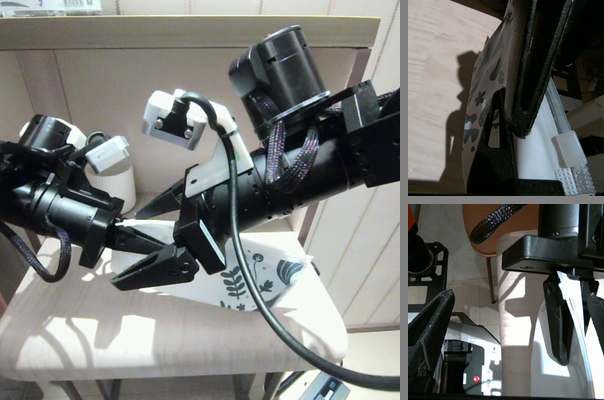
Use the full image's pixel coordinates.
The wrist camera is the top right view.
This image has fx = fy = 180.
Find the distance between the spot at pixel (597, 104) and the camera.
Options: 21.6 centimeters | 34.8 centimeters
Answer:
34.8 centimeters
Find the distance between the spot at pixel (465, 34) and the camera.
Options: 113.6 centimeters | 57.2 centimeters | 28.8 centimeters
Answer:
28.8 centimeters
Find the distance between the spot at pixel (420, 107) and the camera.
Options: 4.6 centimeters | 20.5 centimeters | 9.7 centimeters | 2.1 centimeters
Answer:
20.5 centimeters
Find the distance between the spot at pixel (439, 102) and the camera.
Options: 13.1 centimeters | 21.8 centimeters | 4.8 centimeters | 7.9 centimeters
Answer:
21.8 centimeters
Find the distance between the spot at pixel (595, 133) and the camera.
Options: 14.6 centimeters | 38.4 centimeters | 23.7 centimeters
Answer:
38.4 centimeters
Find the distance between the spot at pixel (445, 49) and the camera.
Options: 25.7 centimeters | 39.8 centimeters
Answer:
25.7 centimeters
